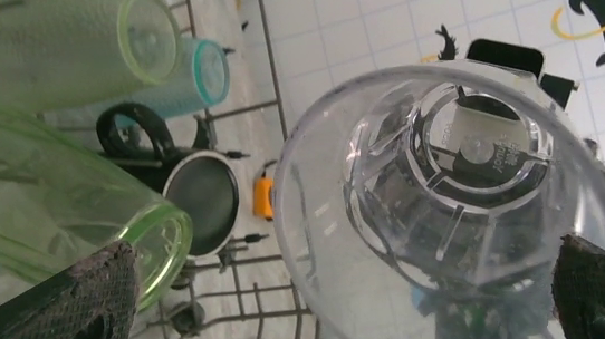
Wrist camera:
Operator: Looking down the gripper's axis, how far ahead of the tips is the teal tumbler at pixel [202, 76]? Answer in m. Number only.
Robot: 0.243
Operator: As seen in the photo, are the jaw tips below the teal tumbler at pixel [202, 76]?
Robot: yes
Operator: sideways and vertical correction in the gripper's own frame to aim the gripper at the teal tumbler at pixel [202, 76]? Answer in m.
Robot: left 0.109, down 0.057
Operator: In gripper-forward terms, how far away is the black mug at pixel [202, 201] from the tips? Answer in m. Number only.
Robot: 0.185
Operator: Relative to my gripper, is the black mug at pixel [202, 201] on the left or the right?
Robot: left
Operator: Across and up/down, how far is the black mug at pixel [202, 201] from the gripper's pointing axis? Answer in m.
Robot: left 0.103, down 0.132
